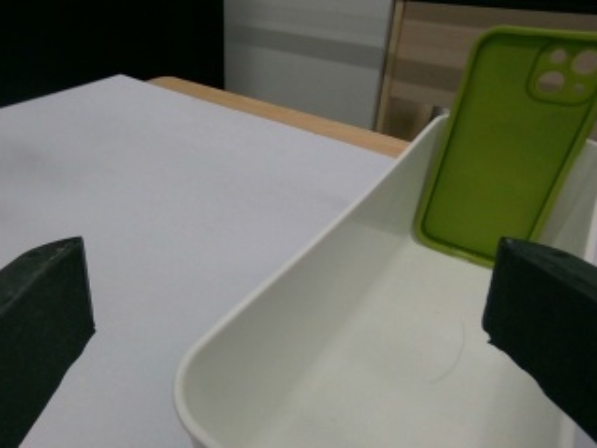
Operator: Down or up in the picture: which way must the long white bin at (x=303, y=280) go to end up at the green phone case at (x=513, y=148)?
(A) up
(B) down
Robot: A
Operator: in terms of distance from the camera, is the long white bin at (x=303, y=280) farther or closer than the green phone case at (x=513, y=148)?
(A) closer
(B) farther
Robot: A
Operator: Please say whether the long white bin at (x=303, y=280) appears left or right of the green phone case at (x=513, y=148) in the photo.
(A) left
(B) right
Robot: A
